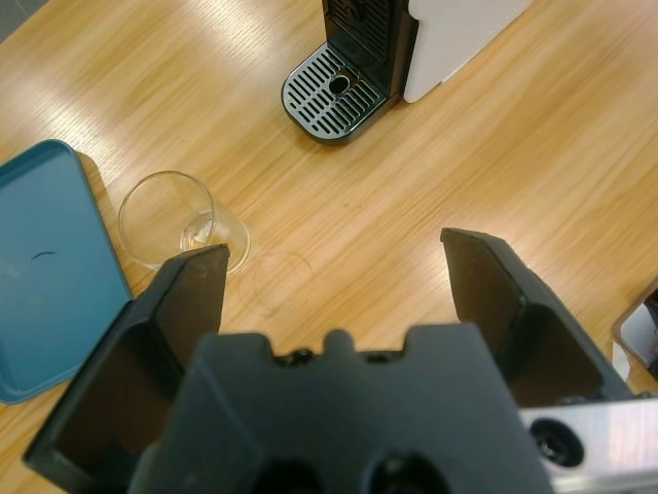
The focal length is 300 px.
Query: Locate the tumbler with one point. If something is missing from the image, reply "NOT_FOUND".
Result: (182, 222)
